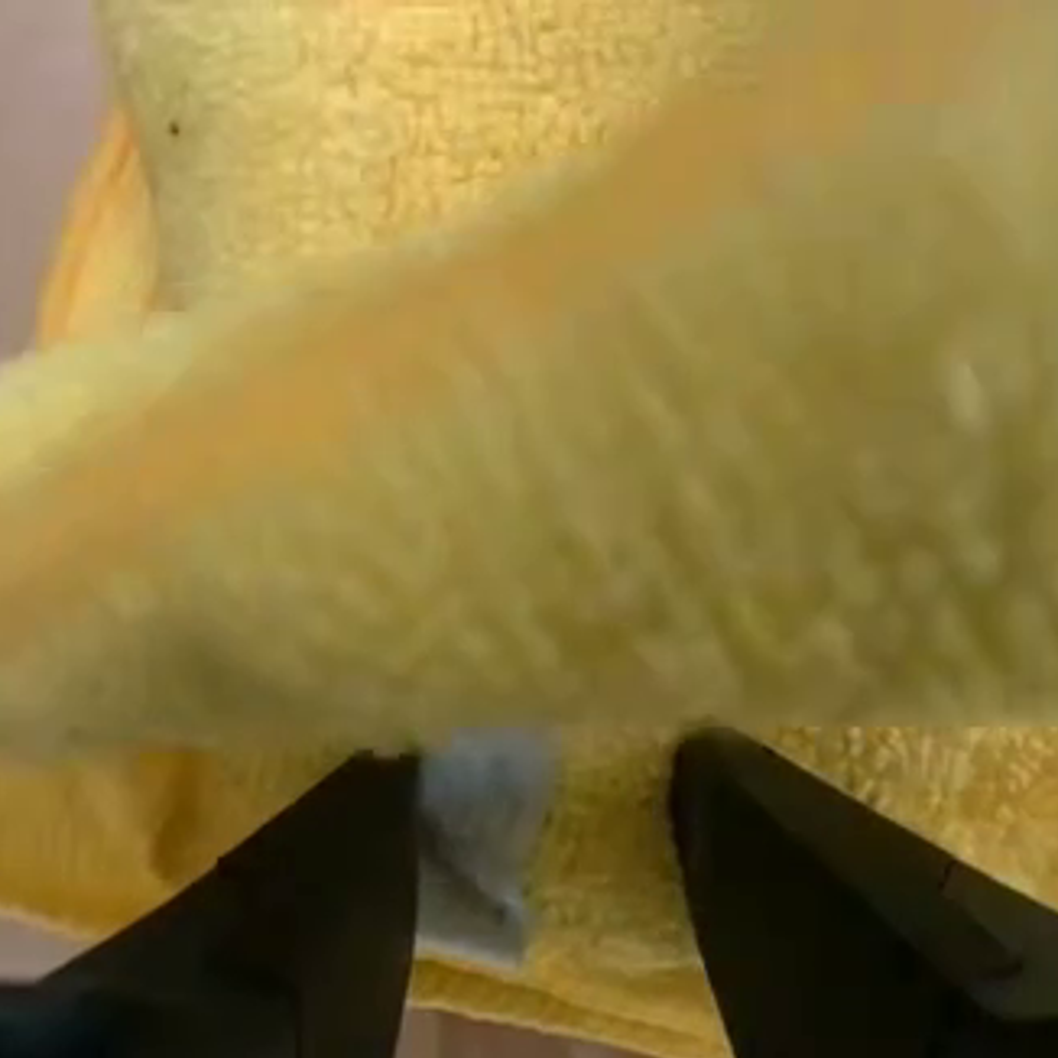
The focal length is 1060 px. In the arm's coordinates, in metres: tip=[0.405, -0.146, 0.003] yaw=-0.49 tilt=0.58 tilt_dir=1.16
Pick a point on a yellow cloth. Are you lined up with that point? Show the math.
Yellow cloth: pixel (894, 410)
Where the gripper would land: (555, 780)
Gap right in the image ≈ 0.027 m
Gap up in the image ≈ 0.027 m
Image right, in the arm's axes = (cos(yaw), sin(yaw)) = (cos(-0.49), sin(-0.49)) = (0.882, -0.471)
Image up, in the arm's axes = (-sin(yaw), cos(yaw)) = (0.471, 0.882)
Move = gap right × image right + gap up × image up = 0.027 × (0.882, -0.471) + 0.027 × (0.471, 0.882) = (0.037, 0.011) m
New position = tip + move = (0.405, -0.146) + (0.037, 0.011) = (0.442, -0.135) m
Length of the move = √(0.037² + 0.011²) = 0.039 m
Lined up (within 0.02 m)? 0.039 ≥ 0.02, so no
